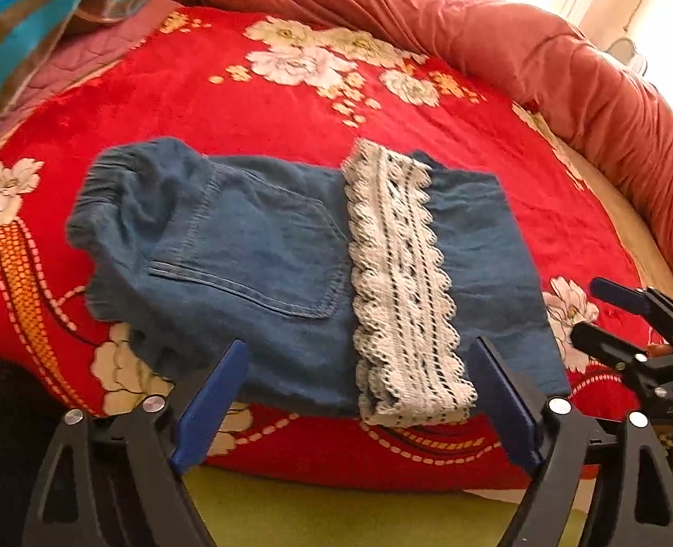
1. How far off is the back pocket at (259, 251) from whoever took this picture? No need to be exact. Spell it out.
eighteen centimetres
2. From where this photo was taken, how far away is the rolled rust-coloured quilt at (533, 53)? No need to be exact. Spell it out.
fifty centimetres
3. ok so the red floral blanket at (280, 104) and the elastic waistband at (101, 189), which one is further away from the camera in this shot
the red floral blanket
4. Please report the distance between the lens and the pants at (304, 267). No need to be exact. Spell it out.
nineteen centimetres
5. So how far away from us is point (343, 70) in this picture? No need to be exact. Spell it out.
forty centimetres
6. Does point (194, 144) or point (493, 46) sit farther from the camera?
point (493, 46)
